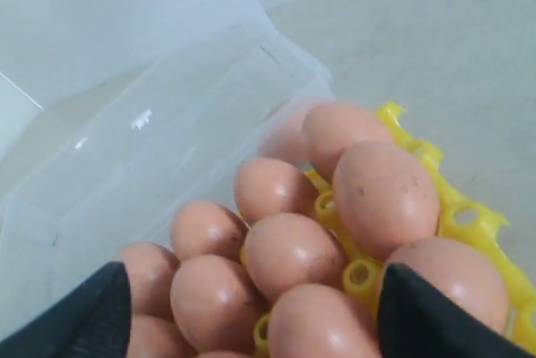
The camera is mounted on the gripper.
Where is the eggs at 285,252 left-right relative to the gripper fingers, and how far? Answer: right 1.3 centimetres
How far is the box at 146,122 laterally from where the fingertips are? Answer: left 12.3 centimetres
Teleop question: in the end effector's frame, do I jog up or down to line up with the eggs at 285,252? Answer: down
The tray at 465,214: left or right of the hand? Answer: right
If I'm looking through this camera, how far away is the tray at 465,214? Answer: 19.5 centimetres
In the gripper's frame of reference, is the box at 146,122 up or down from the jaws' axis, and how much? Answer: down 6.5 centimetres
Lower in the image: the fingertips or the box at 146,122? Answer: the fingertips
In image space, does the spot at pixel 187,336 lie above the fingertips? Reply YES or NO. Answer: NO
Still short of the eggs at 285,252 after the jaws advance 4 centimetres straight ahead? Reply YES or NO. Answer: YES
